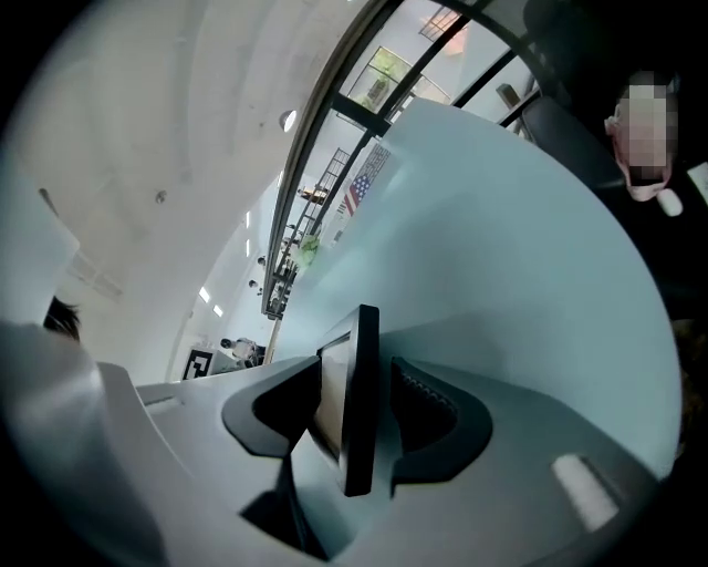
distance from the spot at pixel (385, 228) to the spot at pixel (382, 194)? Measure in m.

approx. 0.084 metres

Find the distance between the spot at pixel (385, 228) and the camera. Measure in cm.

approx. 19.4 centimetres

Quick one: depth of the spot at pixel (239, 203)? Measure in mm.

approx. 3092 millimetres

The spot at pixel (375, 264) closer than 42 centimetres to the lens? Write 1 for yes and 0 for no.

1

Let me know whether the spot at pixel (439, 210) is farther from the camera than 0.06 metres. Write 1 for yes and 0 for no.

1

